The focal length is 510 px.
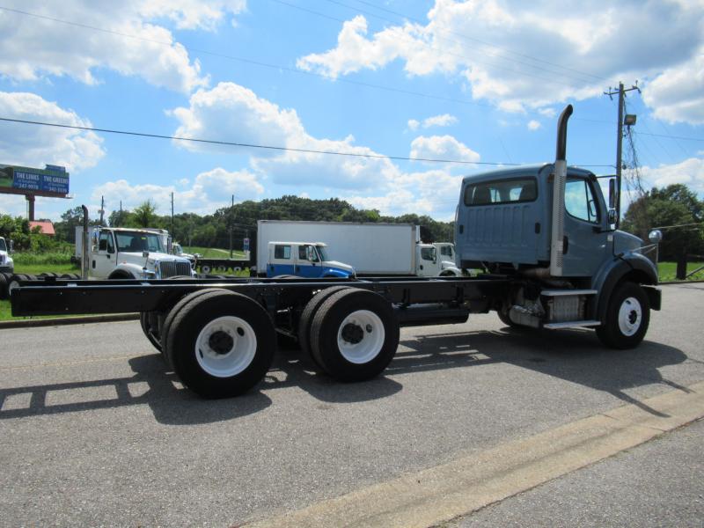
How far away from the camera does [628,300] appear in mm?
8305

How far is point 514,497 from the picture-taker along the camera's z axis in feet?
10.9

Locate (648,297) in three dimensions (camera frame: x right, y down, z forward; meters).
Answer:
(5.17, 0.58, 8.83)

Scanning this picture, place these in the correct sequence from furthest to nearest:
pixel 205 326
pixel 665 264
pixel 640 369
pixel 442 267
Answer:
pixel 665 264
pixel 442 267
pixel 640 369
pixel 205 326

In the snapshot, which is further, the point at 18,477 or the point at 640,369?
the point at 640,369

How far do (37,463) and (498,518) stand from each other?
10.4 ft

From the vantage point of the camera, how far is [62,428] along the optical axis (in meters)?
4.30

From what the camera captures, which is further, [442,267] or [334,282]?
[442,267]

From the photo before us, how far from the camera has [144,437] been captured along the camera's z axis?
412 cm

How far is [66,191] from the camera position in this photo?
77.8 metres

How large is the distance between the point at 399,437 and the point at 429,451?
0.32 metres

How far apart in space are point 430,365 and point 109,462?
4.24 meters

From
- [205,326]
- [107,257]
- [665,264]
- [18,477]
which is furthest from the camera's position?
[665,264]

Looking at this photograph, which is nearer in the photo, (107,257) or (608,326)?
(608,326)

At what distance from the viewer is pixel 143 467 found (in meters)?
3.58

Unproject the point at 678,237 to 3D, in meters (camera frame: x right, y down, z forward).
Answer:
(48.01, -3.94, 74.31)

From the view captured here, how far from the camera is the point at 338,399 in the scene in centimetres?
525

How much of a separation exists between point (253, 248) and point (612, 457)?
27.6 m

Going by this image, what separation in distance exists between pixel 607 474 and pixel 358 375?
283 cm

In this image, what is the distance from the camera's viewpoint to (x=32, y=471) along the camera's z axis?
137 inches

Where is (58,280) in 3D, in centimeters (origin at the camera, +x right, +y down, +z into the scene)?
(-343, 19, 591)

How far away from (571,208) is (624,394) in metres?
3.23

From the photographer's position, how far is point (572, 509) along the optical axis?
319 cm
